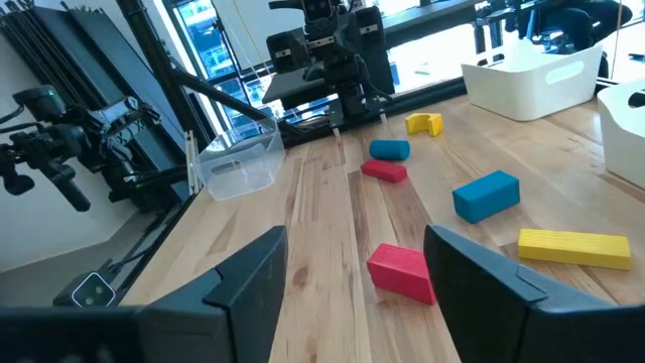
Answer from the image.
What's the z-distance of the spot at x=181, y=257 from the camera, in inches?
18.3 inches.
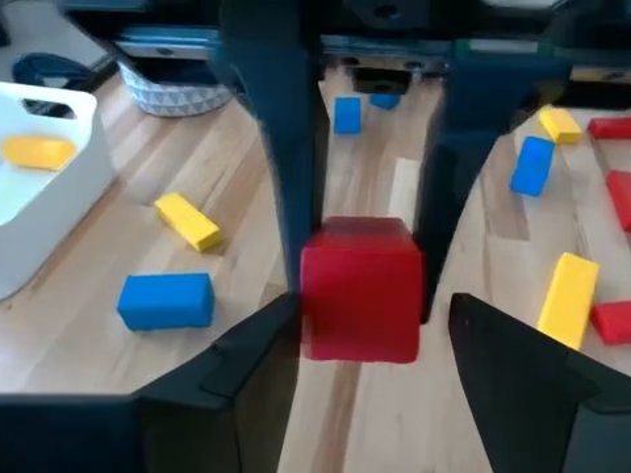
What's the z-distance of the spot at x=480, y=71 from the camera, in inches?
4.0 inches.
